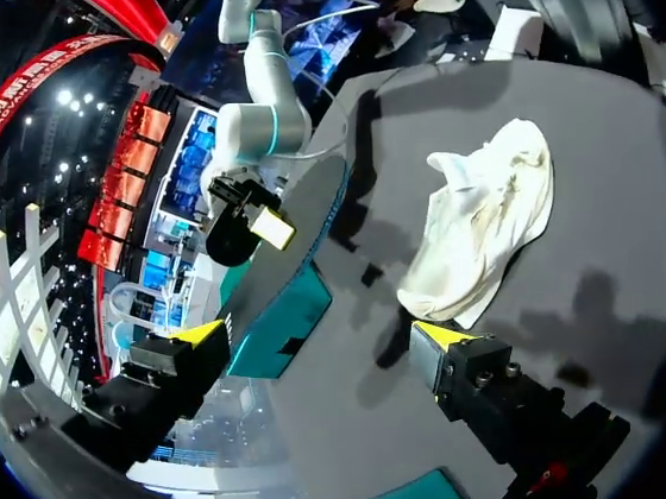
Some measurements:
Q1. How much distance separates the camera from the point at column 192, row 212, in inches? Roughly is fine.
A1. about 238 inches

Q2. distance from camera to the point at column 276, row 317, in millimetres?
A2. about 491 millimetres

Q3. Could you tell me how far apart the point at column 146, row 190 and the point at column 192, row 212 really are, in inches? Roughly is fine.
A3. about 59 inches

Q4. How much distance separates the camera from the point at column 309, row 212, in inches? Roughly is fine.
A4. about 8 inches

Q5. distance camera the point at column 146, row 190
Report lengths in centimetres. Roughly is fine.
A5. about 527 centimetres

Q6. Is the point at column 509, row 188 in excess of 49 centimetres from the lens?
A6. no

